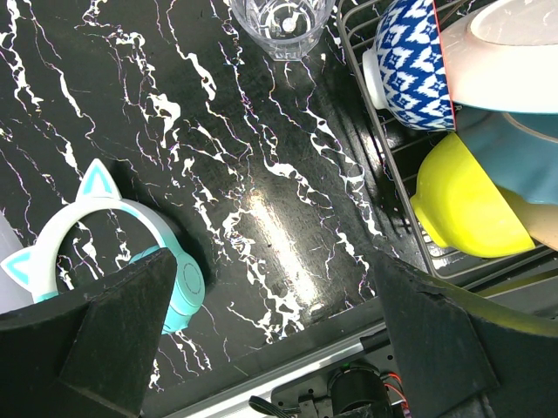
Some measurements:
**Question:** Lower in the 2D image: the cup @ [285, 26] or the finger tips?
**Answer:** the finger tips

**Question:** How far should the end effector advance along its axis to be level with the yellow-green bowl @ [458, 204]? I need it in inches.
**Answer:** roughly 3.3 in

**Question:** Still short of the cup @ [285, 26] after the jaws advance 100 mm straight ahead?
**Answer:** yes

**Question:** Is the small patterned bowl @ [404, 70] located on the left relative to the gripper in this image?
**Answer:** no

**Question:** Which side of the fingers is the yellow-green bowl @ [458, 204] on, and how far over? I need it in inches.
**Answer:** 5.2 in right

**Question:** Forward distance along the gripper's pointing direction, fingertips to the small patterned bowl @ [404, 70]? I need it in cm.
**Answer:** roughly 14.5 cm

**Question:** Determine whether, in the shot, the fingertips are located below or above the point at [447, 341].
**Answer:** above

